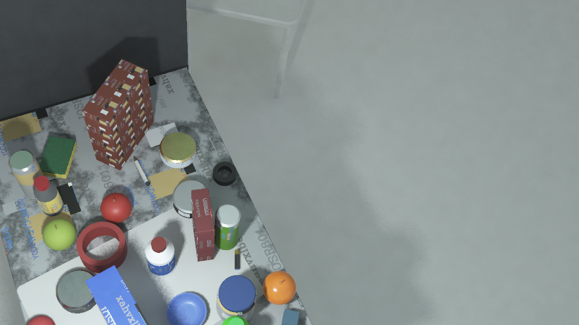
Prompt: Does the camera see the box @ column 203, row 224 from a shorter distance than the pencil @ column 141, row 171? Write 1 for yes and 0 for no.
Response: 1

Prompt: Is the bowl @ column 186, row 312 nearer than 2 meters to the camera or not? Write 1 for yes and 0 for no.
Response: 1

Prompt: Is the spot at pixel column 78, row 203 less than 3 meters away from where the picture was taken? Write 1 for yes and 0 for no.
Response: 1

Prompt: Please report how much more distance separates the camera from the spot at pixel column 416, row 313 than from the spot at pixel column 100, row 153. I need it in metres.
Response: around 0.78 meters

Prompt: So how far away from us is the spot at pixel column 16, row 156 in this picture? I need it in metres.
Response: around 1.27 meters

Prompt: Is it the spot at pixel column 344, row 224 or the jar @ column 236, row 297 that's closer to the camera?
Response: the jar @ column 236, row 297

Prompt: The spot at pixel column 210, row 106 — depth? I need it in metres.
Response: around 2.51 meters

